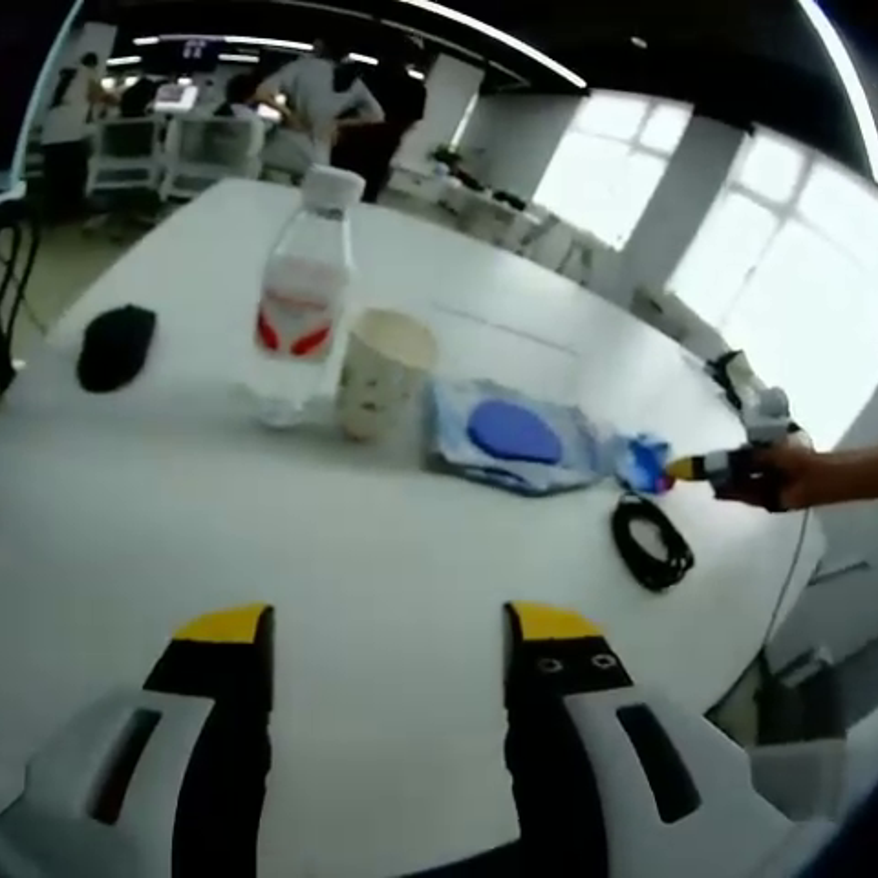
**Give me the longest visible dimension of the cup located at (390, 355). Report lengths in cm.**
around 9.5 centimeters

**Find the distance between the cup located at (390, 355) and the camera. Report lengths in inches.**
It's roughly 9.3 inches from the lens.

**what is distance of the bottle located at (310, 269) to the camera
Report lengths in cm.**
Estimated at 19.6 centimeters.

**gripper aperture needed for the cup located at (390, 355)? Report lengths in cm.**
Maybe 5.4 centimeters.

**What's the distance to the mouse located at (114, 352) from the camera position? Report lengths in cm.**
24.1 centimeters from the camera.

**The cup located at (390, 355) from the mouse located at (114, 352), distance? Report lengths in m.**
I get 0.214 meters.

